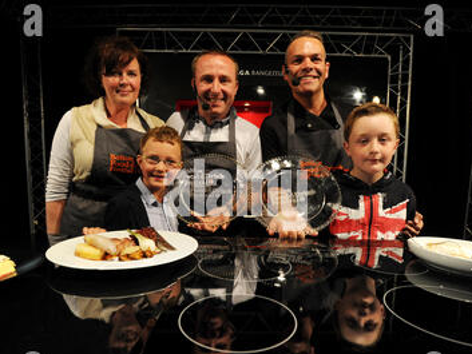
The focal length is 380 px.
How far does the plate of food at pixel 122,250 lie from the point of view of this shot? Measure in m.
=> It's about 0.670m away.
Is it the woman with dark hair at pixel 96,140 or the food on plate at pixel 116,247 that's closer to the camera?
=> The food on plate is closest.
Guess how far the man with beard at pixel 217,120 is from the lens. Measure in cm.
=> Roughly 149.2cm from the viewpoint.
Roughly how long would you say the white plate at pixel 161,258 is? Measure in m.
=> It's 0.274m long.
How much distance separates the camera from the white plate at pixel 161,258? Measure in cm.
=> Estimated at 65.7cm.
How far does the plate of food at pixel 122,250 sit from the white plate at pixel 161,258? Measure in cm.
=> Around 7.4cm.
